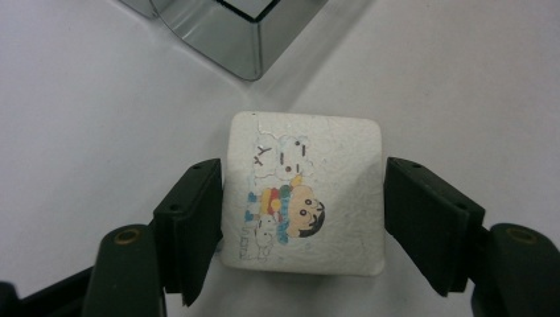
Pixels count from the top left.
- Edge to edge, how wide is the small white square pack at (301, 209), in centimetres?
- approximately 4.9 centimetres
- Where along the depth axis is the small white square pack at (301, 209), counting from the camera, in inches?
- approximately 3.5 inches
